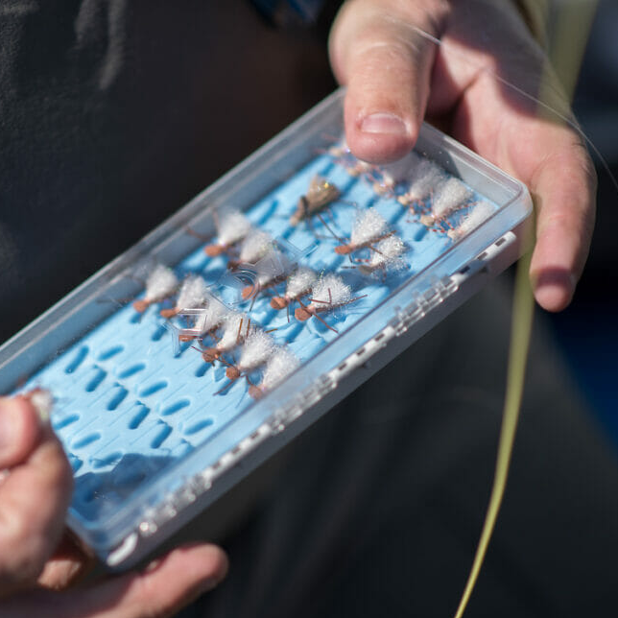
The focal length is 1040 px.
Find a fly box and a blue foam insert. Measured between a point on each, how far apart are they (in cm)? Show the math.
Fly box: pixel (249, 319), depth ≈ 32.6 cm
Blue foam insert: pixel (178, 386), depth ≈ 31.8 cm
Offset in the image plane ≈ 3.1 cm
Depth offset = 32.6 - 31.8 = 0.8 cm
Total distance = √(offset in the image plane² + depth offset²) = √(3.1² + 0.8²) = 3.2 cm
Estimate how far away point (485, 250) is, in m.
0.319
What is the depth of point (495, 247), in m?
0.320
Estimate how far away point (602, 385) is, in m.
0.407
